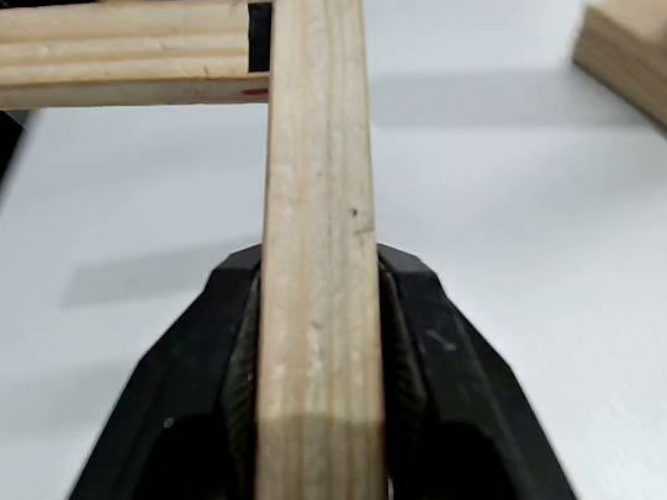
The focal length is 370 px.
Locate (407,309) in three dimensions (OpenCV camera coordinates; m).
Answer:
(0.013, 0.010, 0.065)

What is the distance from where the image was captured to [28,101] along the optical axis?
0.097 meters

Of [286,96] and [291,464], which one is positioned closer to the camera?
[291,464]

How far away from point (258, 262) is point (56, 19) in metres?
0.088

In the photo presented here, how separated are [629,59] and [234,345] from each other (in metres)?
0.194

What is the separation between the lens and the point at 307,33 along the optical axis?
8.9cm

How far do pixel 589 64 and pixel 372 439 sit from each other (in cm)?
20.1

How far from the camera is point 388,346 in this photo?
7.1 cm

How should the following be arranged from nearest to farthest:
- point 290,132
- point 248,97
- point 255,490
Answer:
point 255,490 → point 290,132 → point 248,97

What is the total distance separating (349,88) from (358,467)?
0.251 feet

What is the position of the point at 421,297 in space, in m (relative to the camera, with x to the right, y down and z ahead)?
(0.016, 0.008, 0.068)

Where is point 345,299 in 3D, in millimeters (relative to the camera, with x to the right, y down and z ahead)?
(2, 9, 70)

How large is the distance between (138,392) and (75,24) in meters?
0.098

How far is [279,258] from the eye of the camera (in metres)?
0.072

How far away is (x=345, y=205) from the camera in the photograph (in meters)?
0.077

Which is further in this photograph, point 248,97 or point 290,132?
point 248,97

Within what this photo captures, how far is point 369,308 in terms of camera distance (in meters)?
0.070

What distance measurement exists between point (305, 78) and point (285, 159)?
0.070 ft

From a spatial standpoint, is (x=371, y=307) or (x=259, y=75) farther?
(x=259, y=75)

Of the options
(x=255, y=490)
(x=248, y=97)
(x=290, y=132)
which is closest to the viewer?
(x=255, y=490)

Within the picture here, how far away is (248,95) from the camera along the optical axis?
10.2 cm

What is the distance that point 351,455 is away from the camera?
63 mm

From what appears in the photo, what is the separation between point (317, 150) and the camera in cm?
8.1
